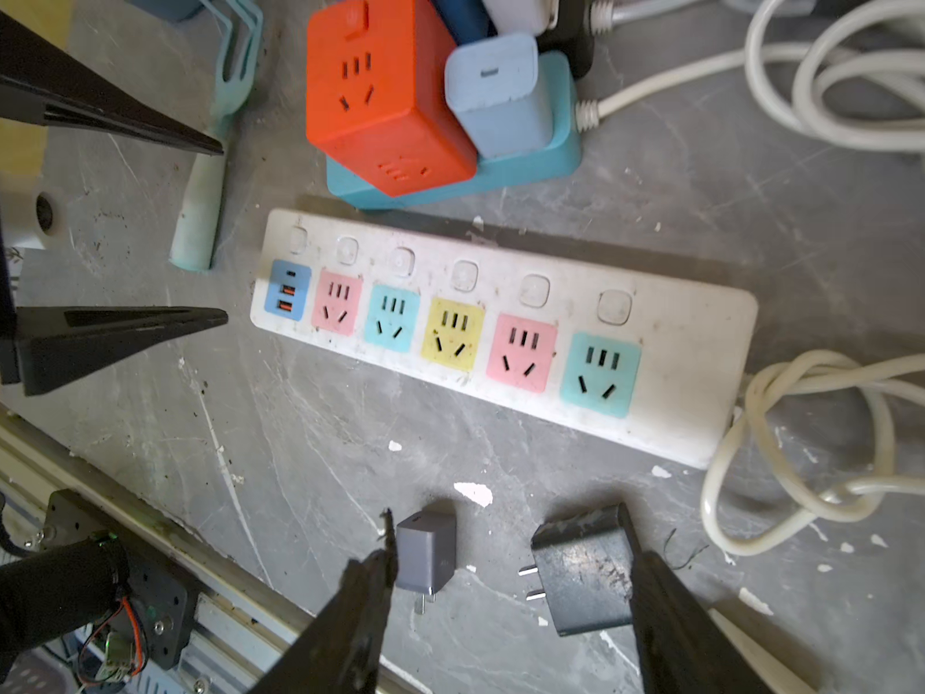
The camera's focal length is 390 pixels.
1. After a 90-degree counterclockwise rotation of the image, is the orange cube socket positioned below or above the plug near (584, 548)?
Below.
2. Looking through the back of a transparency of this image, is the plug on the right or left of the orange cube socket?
Left.
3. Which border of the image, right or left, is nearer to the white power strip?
Right.
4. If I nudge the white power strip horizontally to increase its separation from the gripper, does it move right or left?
Right.
